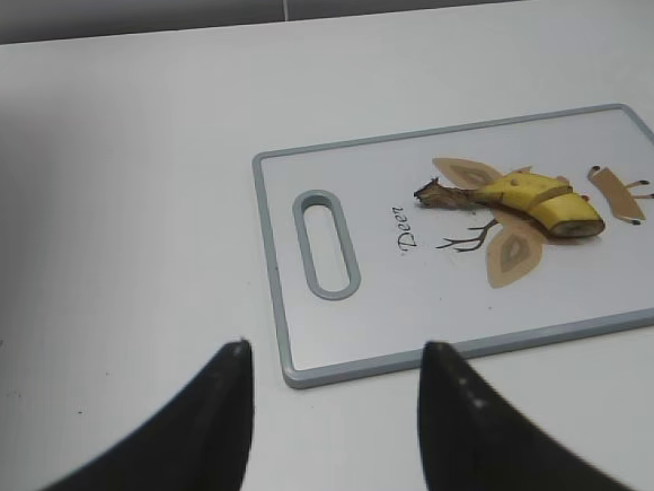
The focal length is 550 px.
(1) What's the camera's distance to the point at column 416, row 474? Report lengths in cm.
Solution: 33.0
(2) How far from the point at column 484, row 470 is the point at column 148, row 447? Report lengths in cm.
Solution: 4.7
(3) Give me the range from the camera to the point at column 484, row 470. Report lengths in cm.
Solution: 7.7
